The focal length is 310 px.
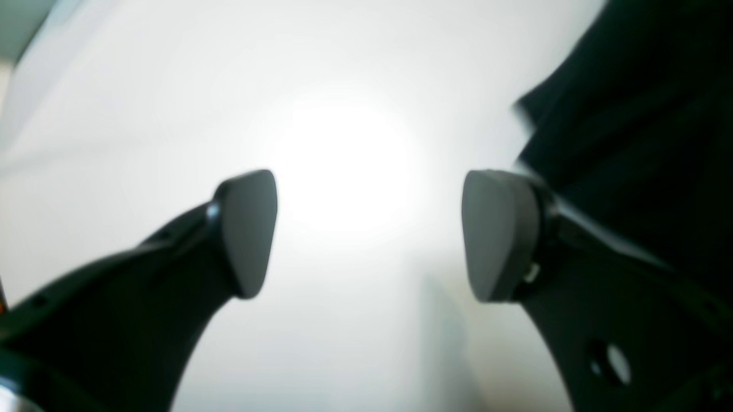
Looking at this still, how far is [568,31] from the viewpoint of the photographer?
230 mm

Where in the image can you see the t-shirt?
[641,143]
